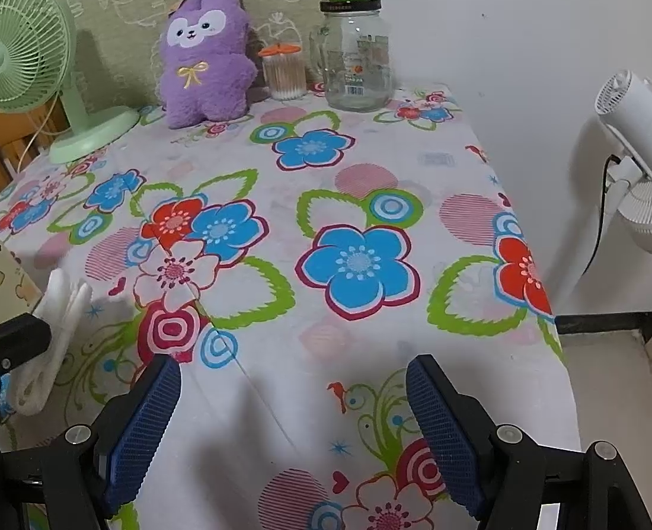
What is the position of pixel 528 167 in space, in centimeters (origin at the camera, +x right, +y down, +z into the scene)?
(38.2, -17.9, 59.1)

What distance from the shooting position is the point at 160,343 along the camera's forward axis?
0.203m

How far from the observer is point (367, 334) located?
20.0cm

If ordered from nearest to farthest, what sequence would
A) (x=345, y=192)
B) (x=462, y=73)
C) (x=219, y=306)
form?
1. (x=219, y=306)
2. (x=345, y=192)
3. (x=462, y=73)

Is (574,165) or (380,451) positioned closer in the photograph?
(380,451)

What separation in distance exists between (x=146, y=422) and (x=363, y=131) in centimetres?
36.3

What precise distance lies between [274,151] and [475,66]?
1.219 ft

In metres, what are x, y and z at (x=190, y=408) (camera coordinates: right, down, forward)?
(-0.070, 0.076, 0.173)

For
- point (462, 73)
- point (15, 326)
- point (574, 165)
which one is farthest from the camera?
point (574, 165)

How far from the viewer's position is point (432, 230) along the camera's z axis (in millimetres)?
258

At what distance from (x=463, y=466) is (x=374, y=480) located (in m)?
0.086

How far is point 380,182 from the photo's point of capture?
305 millimetres

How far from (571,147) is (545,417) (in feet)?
1.977

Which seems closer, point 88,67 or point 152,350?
point 152,350

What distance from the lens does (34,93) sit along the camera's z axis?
34.2 centimetres

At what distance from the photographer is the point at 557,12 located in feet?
1.258

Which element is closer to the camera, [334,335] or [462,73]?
[334,335]

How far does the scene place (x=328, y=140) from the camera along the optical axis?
0.370 metres

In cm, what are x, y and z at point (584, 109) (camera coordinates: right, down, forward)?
(47.0, -27.2, 48.9)

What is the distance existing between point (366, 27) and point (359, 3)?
0.031m

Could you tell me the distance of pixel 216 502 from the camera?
13.7cm

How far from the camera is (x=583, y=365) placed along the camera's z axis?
0.891 meters

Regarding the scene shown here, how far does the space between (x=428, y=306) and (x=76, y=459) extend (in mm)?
192
